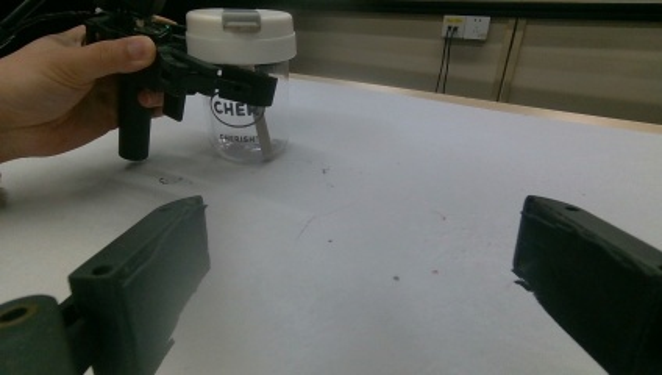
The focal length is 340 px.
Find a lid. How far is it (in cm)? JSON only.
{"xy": [238, 36], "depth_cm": 23.6}
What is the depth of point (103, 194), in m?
0.261
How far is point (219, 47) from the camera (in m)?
0.236
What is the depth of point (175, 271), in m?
0.074
